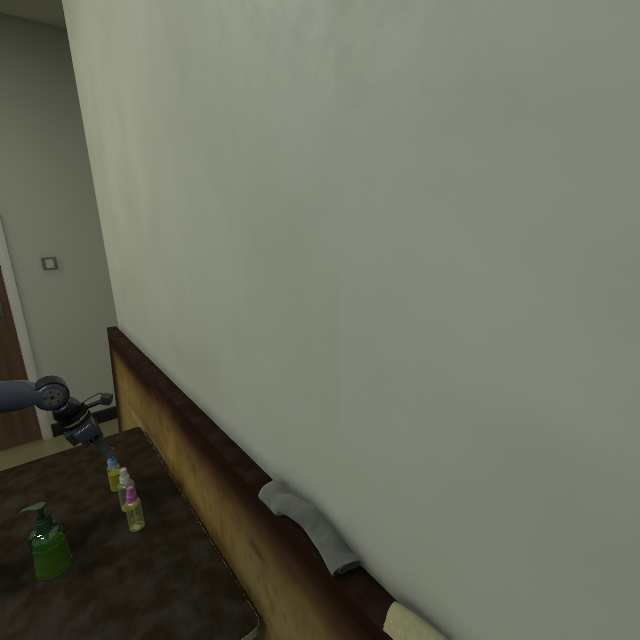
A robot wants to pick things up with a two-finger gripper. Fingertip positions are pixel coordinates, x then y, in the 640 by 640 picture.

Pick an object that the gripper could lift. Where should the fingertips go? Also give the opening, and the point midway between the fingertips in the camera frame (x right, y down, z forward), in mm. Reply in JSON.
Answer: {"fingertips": [[32, 527], [56, 512]], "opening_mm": 44, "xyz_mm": [-565, 410, 759]}

